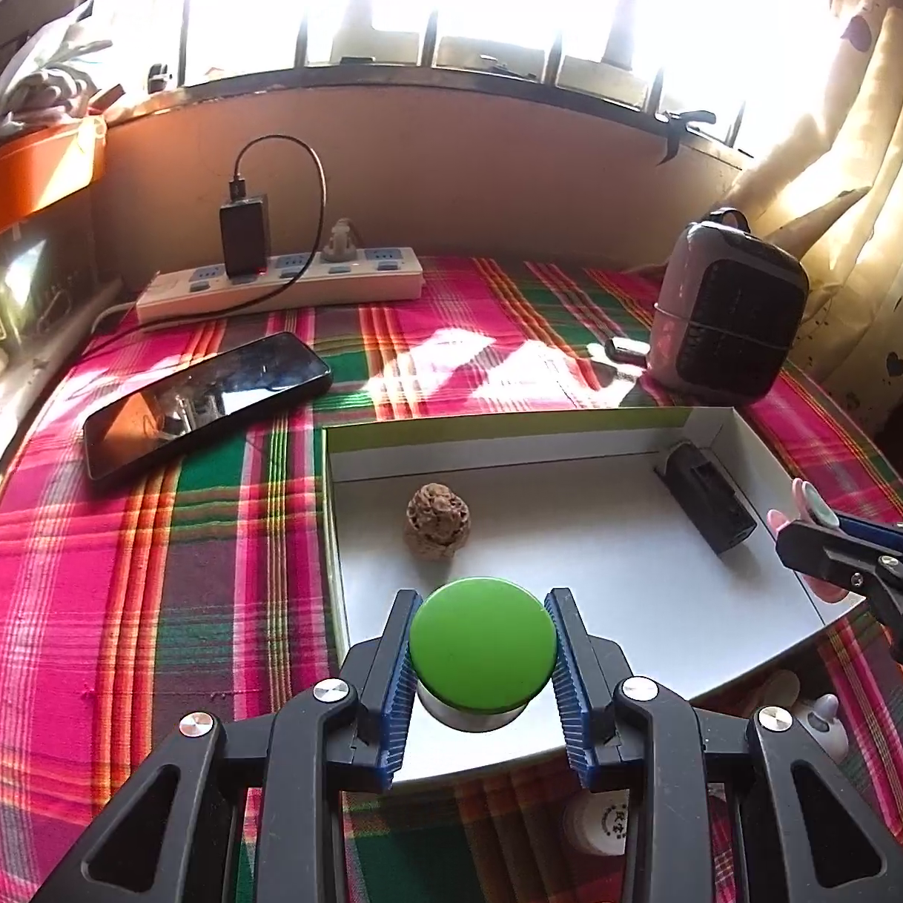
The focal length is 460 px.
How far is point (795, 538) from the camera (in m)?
0.140
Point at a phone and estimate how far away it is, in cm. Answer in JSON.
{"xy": [269, 375], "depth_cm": 25.1}
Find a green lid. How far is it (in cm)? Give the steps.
Pixel: (483, 636)
Edges: (409, 638), (555, 652)
Size in the image = sqrt((555 - 409)**2 + (652 - 638)**2) = 147 px
Real size ~ 3.2 cm
Depth = focal length * real size / size in the image = 460 * 3.2 / 147 = 10.0 cm
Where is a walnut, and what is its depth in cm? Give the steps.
Pixel: (438, 515)
Edges: (437, 483), (437, 559)
Size in the image = 559 - 483 = 76 px
Real size ~ 3.0 cm
Depth = focal length * real size / size in the image = 460 * 3.0 / 76 = 18.2 cm
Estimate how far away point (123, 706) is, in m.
0.122
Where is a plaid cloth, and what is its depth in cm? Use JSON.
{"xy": [113, 616], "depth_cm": 14.6}
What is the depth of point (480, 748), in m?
0.141
